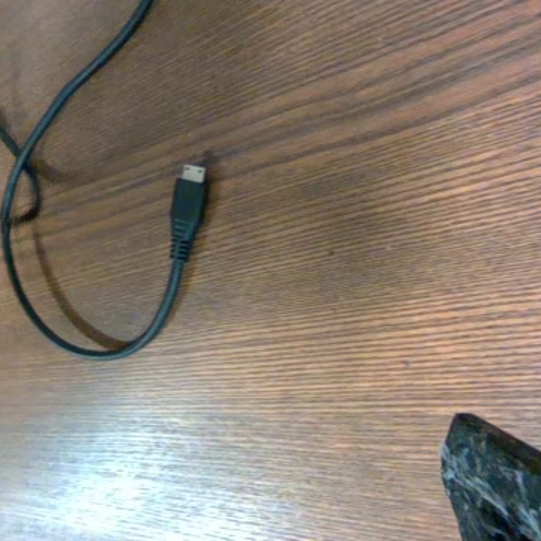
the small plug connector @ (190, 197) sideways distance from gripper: left by 0.9 centimeters
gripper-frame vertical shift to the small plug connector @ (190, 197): up by 0.7 centimeters
